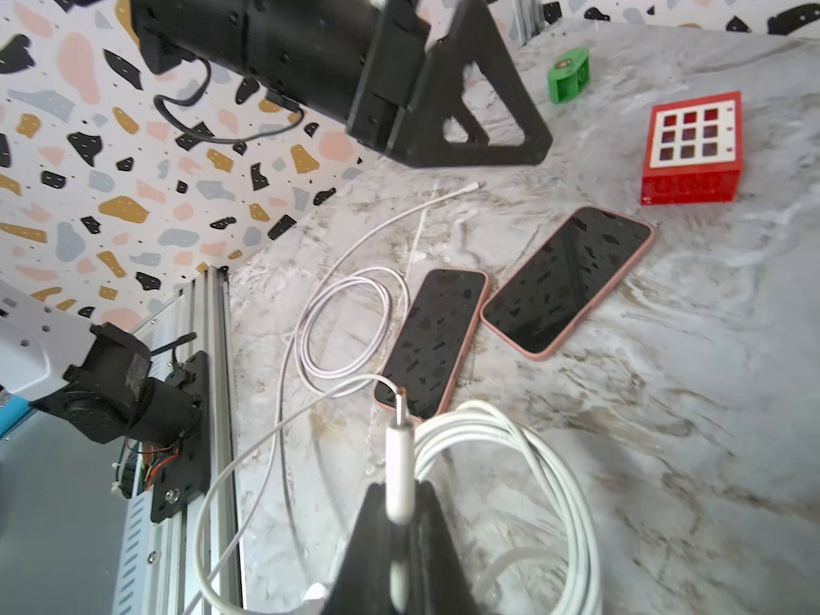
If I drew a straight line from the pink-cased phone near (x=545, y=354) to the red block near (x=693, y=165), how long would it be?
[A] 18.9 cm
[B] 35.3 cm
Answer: A
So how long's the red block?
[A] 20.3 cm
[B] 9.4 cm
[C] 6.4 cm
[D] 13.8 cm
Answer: B
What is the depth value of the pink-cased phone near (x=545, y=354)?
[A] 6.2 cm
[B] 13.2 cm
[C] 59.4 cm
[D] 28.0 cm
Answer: D
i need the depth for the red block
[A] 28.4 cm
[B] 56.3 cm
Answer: A
